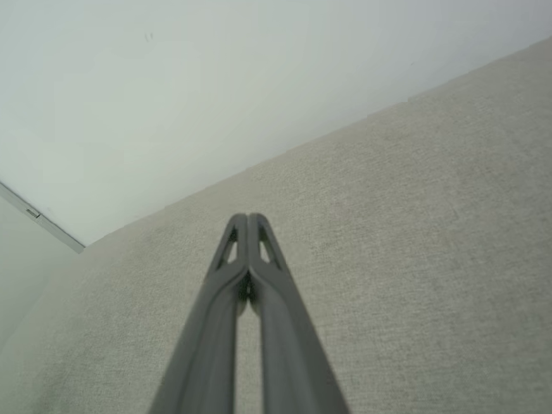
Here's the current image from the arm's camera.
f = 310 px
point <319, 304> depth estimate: 25.0 cm
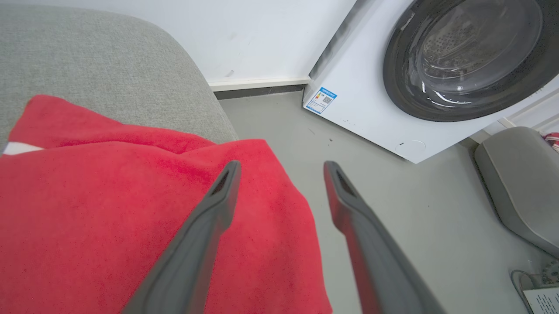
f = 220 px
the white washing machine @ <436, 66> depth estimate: 59.7 cm
